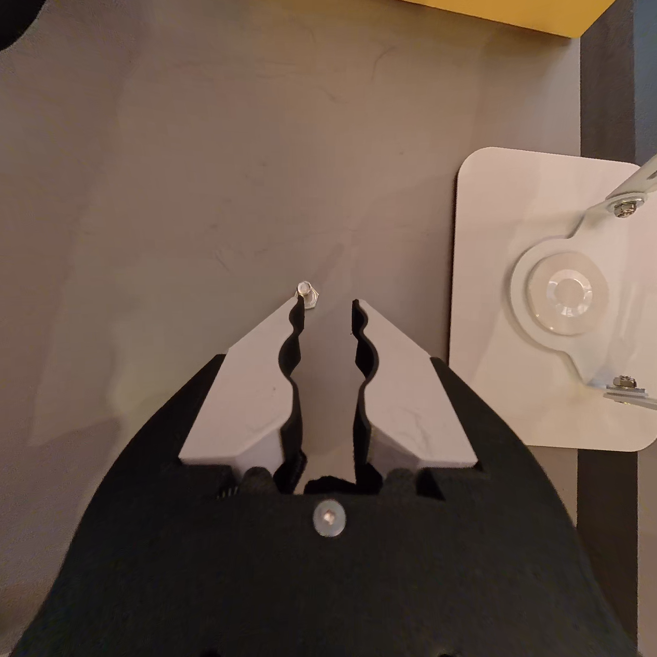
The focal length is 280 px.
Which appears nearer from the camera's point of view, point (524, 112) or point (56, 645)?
point (56, 645)

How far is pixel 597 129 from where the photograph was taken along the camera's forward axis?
22.8 cm

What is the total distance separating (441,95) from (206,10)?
197 mm

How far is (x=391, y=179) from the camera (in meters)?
0.22

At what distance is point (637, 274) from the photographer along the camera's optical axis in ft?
0.71

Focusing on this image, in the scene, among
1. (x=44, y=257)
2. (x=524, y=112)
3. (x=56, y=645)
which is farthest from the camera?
(x=524, y=112)

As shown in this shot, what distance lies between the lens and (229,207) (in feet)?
0.68

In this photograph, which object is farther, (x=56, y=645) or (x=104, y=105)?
(x=104, y=105)

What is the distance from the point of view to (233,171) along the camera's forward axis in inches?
8.24

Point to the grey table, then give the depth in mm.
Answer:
(213,160), 209 mm

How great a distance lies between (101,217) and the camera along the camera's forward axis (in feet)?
0.66

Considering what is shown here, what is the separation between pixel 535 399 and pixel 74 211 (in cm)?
36.5

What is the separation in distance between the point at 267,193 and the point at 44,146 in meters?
0.17

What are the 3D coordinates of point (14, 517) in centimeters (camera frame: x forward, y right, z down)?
(18.3, -20.9, 12.5)

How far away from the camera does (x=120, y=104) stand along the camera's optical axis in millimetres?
207

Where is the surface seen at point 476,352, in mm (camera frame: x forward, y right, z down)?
(206, 111, 18)

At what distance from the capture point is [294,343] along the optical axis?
103 mm

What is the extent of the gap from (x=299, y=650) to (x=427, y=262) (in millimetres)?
215

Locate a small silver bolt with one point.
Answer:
(306, 294)
